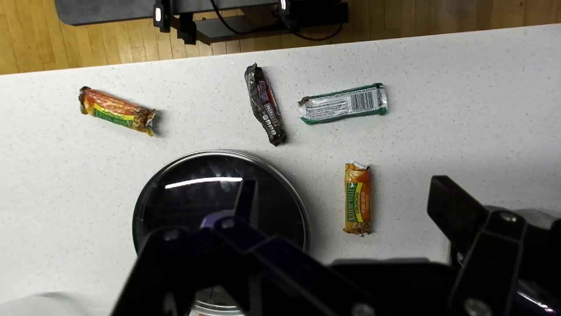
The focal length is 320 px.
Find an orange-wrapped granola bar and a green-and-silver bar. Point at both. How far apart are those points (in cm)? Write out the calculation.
Orange-wrapped granola bar: pixel (115, 110), depth ≈ 49.9 cm
Green-and-silver bar: pixel (344, 104), depth ≈ 47.3 cm
Gap across the image ≈ 35.1 cm
Depth gap = 49.9 - 47.3 = 2.6 cm
Distance = √(gap across the image² + depth gap²) = √(35.1² + 2.6²) = 35.2 cm
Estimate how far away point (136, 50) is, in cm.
136.0
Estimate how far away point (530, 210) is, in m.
0.509
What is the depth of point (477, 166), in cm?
50.6
